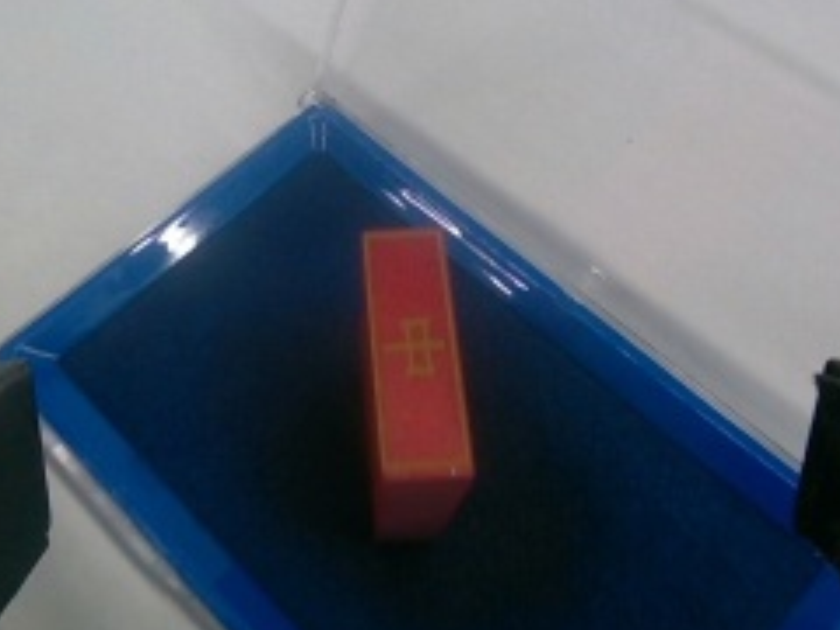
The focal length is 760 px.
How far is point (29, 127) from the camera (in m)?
0.178
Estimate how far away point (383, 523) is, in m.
0.109
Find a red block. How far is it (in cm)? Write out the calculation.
Location: (414, 379)
Opposite edges: (370, 385), (464, 381)
Size in pixels = √((464 − 370)² + (385 − 381)²) = 94 px
Actual size ≈ 1.1 cm
Distance from the camera = focal length × actual size / size in pixels = 760 × 1.1 / 94 = 8.9 cm
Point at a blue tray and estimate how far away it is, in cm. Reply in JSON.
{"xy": [187, 498], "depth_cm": 12.5}
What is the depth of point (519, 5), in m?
0.192
